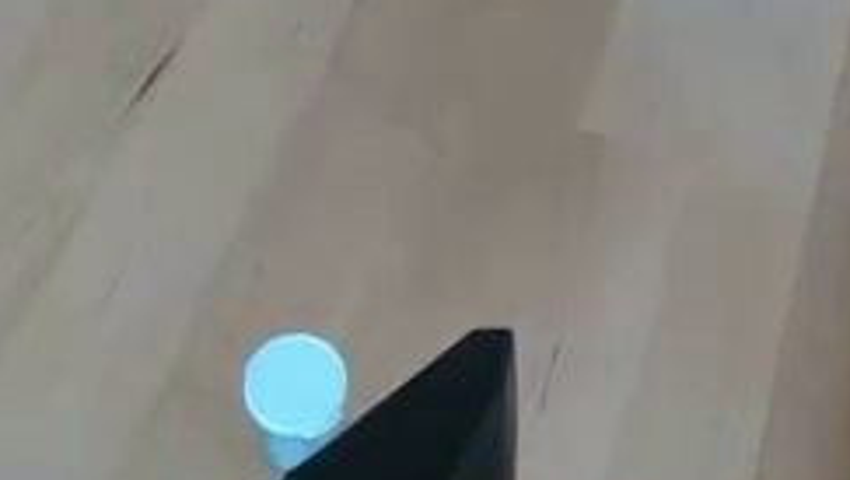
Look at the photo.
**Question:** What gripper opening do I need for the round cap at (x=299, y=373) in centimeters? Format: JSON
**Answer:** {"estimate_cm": 2.6}

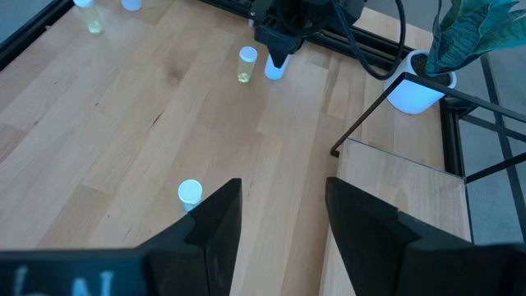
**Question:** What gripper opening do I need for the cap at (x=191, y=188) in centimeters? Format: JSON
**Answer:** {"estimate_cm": 2.6}

